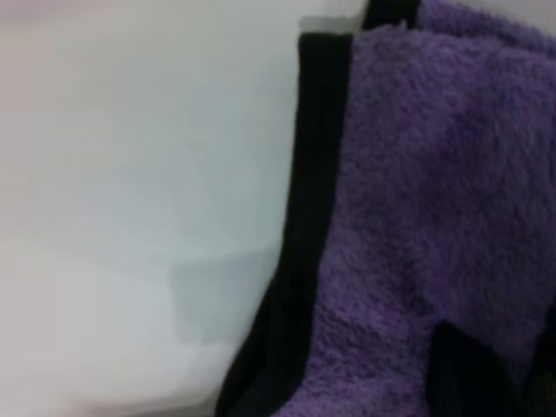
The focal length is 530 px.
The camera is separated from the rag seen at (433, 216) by 4.7 inches.
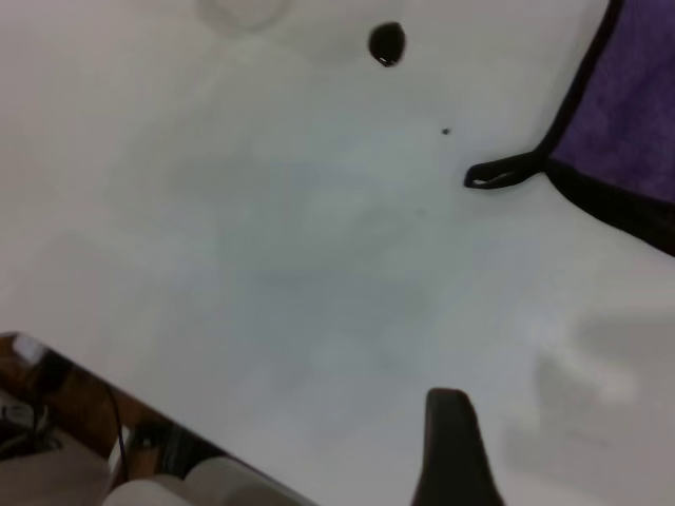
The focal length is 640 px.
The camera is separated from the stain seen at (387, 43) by 17.2 inches.
